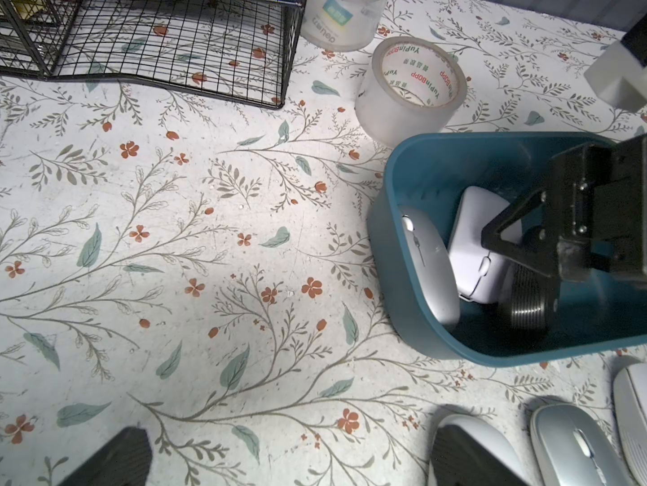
Tell me the horizontal and vertical moves to align the end effector with the tape roll at x=417, y=85. Answer in a sentence.
Answer: Shift it 14.4 centimeters to the right and 10.6 centimeters up.
Compute the lateral displacement of the mouse at x=429, y=257 from the center of the fingertips. Tell me briefly.
Answer: Something like 10.5 centimeters to the right.
Camera distance of the mouse at x=429, y=257? Tell me briefly.
Answer: Roughly 22.2 centimeters.
The tape roll at x=417, y=85 — depth? Tell me briefly.
Answer: Roughly 33.0 centimeters from the viewpoint.
